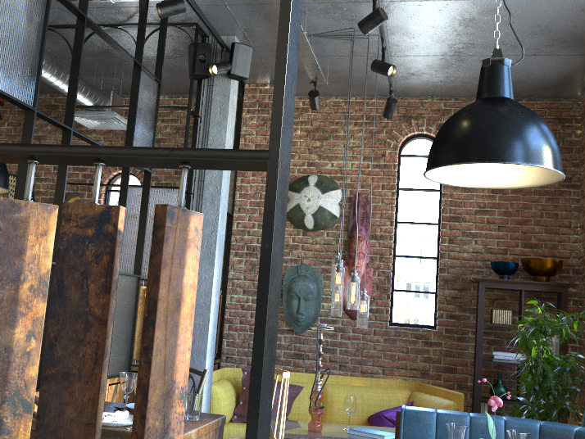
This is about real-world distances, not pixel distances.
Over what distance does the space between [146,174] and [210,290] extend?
110 cm

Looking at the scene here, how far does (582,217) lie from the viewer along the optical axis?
6.12 metres

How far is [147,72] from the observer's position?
14.5ft

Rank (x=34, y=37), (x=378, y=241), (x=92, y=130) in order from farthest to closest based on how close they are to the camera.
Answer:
(x=92, y=130)
(x=378, y=241)
(x=34, y=37)

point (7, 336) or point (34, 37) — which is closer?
point (7, 336)

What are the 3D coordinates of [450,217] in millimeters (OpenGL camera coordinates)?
(1401, 20, -6483)

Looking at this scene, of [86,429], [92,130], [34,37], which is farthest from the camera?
[92,130]

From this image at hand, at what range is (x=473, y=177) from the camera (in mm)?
3111

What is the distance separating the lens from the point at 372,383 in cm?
630

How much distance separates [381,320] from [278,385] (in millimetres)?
1174

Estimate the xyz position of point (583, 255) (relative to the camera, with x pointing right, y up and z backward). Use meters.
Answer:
(2.38, -0.29, -6.01)

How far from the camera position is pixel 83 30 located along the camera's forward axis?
3587 millimetres

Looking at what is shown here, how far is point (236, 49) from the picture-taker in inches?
207

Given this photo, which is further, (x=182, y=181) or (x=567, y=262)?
(x=567, y=262)

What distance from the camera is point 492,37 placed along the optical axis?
5.18 meters

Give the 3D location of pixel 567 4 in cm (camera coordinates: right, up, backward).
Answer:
(173, 136, -458)

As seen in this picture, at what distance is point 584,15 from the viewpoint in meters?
4.72

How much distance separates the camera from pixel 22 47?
3.09m

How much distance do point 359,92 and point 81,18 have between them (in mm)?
3503

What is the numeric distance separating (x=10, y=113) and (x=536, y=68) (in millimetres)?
5186

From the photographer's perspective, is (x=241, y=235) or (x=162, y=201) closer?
(x=162, y=201)

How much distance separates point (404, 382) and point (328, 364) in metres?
0.68

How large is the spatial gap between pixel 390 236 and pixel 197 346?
2.21 m
